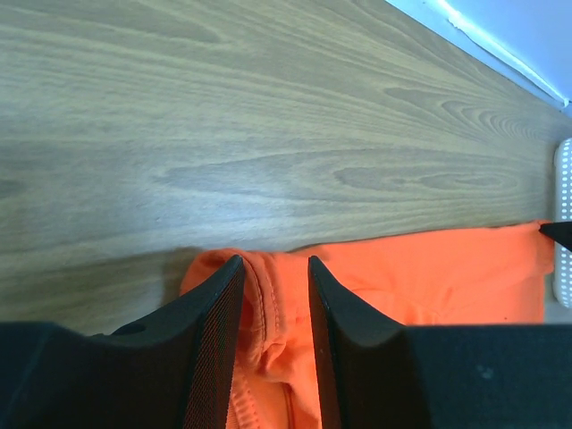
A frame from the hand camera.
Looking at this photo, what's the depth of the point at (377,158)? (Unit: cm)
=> 27.2 centimeters
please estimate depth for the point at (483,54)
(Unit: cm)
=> 41.7 centimeters
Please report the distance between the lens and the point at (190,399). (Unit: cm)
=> 6.8 centimeters
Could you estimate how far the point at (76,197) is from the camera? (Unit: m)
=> 0.139 meters
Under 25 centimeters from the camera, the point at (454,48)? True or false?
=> false
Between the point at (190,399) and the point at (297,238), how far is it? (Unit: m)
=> 0.154 meters
